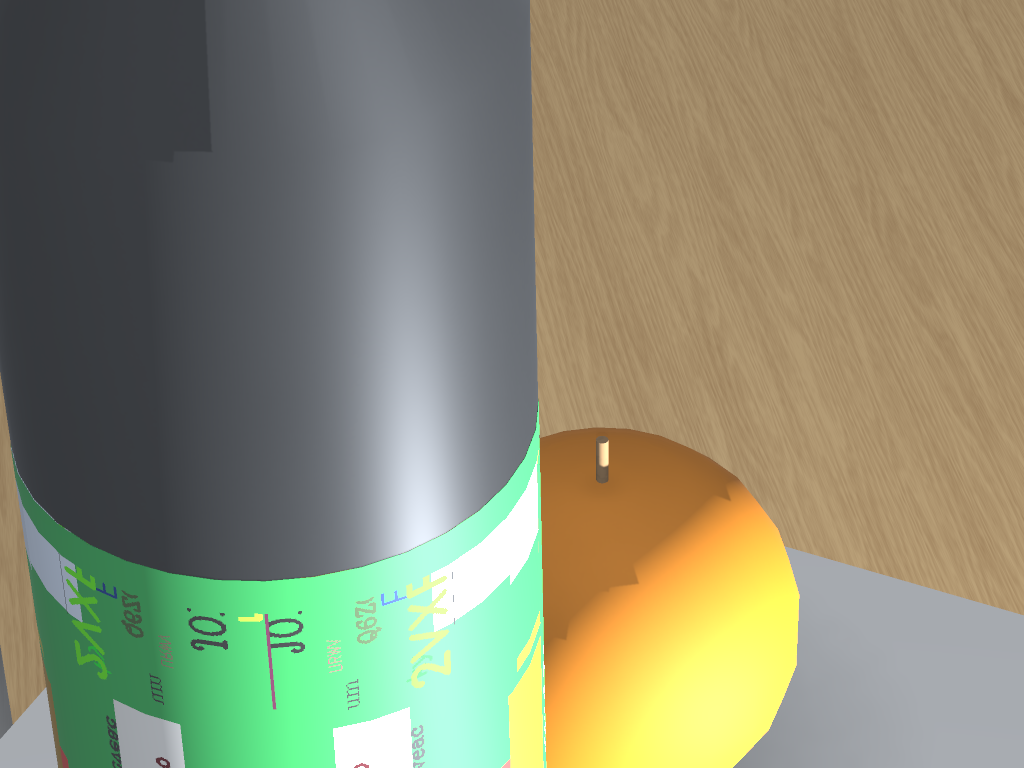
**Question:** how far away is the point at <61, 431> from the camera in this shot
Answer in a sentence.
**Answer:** The estimated depth of the point at <61, 431> from the camera is 49.5 centimetres.

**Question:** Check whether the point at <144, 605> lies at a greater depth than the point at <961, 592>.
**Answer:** No

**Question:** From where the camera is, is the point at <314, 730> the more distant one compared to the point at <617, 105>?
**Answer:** No

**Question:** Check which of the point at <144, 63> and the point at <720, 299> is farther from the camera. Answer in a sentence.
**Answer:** In this photo, of the point at <144, 63> and the point at <720, 299>, the more distant one is the point at <720, 299>.

